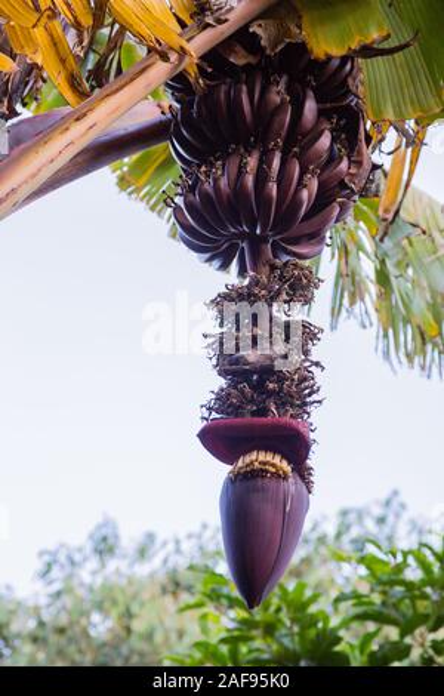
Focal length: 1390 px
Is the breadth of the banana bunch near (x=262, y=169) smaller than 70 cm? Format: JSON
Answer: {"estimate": true}
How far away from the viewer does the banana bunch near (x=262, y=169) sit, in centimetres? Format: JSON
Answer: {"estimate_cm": 260}
